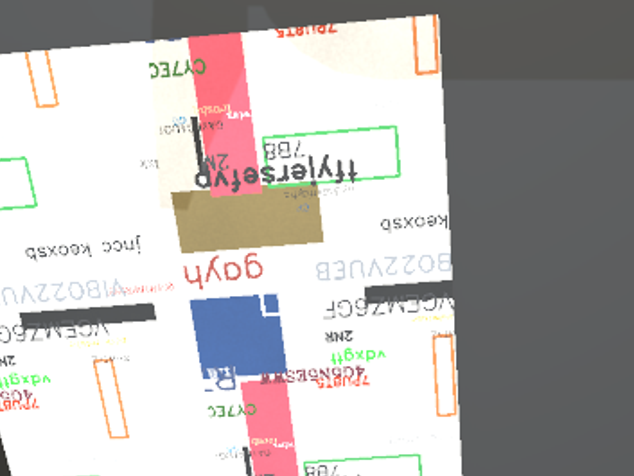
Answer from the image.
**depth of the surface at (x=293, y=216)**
14 cm

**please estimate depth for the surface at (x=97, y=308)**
15 cm

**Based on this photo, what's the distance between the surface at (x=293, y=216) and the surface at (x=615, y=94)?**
7 cm

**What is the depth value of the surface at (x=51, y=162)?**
14 cm

